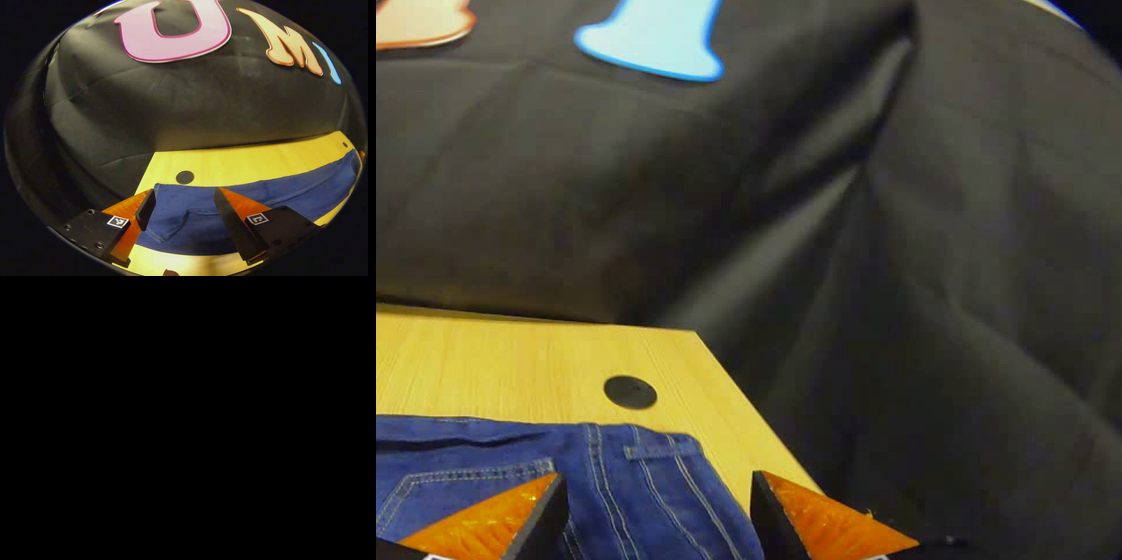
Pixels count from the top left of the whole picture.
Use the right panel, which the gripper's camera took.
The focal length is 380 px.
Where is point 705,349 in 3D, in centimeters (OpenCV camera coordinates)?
(-6.0, 11.2, 51.3)

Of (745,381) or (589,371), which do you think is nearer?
(589,371)

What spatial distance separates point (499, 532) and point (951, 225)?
0.715 metres

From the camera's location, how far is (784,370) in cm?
75.0

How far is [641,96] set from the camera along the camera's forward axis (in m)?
0.325

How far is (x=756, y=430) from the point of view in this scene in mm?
366

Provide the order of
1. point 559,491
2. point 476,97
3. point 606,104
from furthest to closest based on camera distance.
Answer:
point 606,104
point 476,97
point 559,491

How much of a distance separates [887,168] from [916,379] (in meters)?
0.444

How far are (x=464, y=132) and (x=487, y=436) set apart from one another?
29.0 cm

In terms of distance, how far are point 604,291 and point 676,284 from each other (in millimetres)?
111

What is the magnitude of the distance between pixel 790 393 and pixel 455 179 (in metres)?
0.729

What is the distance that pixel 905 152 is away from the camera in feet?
2.078

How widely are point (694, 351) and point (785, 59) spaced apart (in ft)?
1.545

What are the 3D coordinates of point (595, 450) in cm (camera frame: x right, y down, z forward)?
(-9.5, 12.4, 19.8)

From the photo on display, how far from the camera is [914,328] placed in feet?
2.048

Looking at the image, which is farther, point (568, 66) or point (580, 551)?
point (568, 66)

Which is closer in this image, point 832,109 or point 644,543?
point 644,543

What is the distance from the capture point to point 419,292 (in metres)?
0.270

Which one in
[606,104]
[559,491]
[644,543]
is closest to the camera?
[559,491]

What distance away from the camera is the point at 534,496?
94 millimetres

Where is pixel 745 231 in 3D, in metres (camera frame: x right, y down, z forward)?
(-0.004, -0.081, 0.544)

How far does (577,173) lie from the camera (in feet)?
1.071

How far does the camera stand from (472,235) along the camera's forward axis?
28.5 cm
